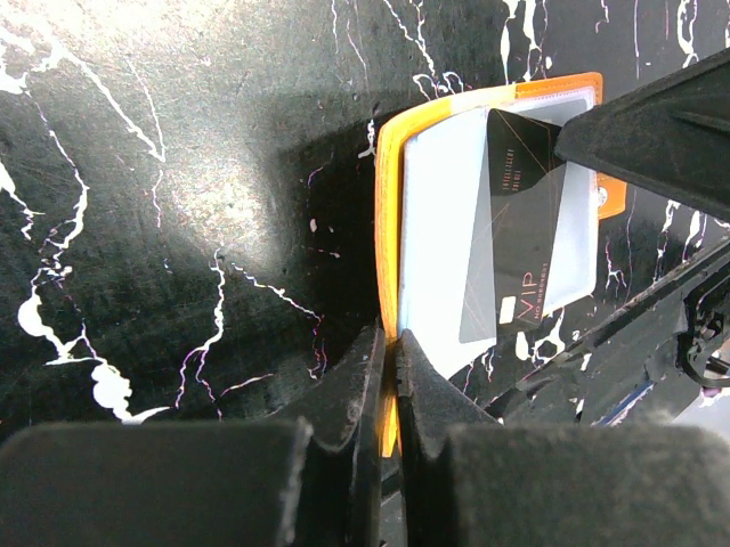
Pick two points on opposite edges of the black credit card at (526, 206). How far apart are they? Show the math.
Physical span ≈ 8.6 cm
Edges: (524, 116), (530, 328)
Span in pixels = √((530 − 524)² + (328 − 116)²) = 212 px
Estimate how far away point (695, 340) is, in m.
0.368
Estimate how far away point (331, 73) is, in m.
0.142
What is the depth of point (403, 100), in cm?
15.9
